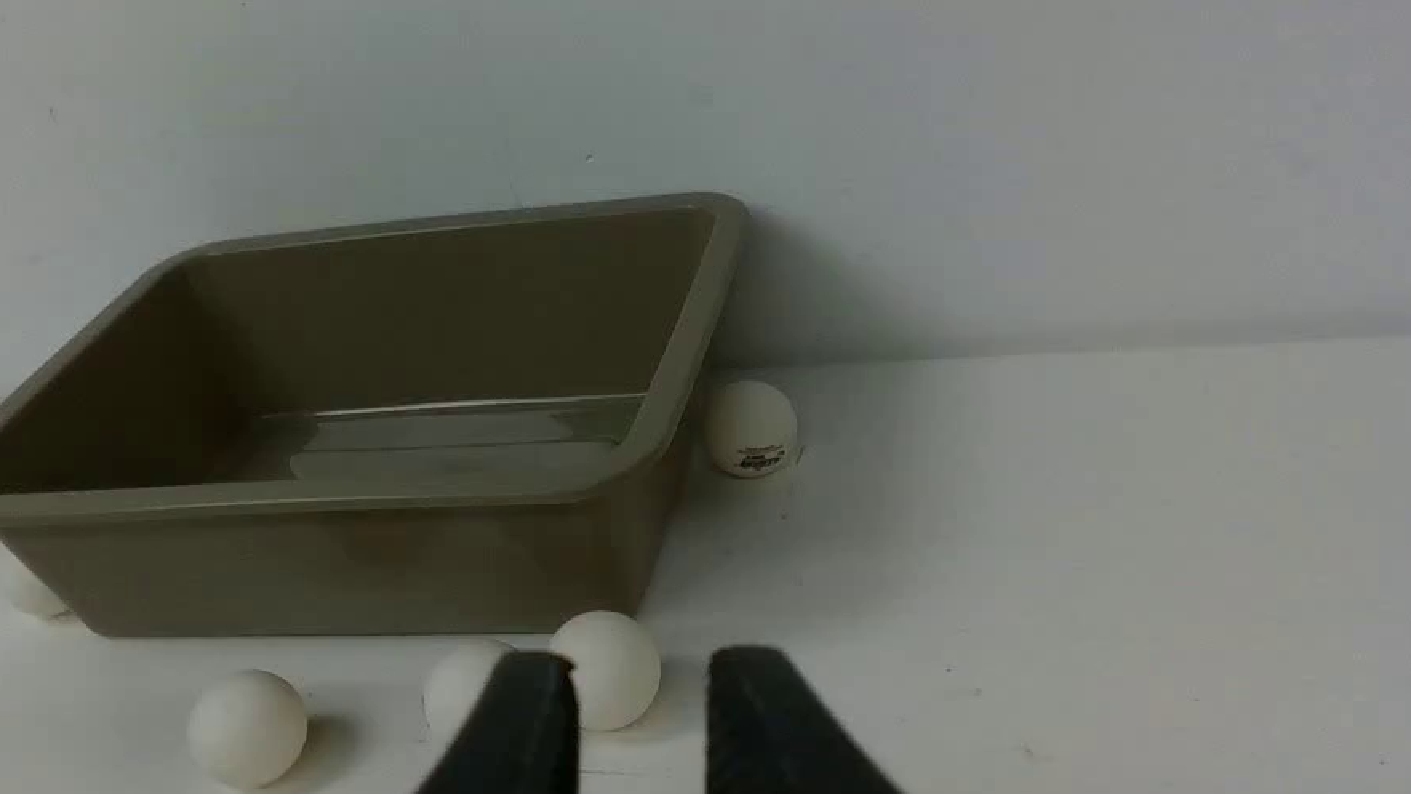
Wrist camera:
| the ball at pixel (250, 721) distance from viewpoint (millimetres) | 458 |
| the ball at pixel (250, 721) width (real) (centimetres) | 3.6 |
